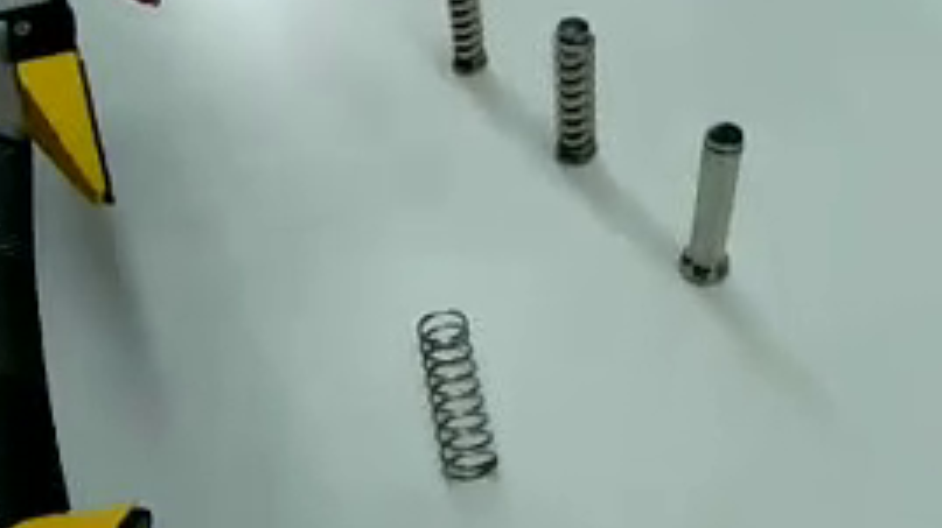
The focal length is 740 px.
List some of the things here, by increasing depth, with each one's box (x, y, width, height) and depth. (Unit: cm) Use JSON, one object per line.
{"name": "metal spring", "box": [417, 311, 80, 172], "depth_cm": 18.9}
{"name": "metal pin", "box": [679, 122, 63, 165], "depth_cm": 23.7}
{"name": "metal spring", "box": [553, 17, 42, 147], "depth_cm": 25.2}

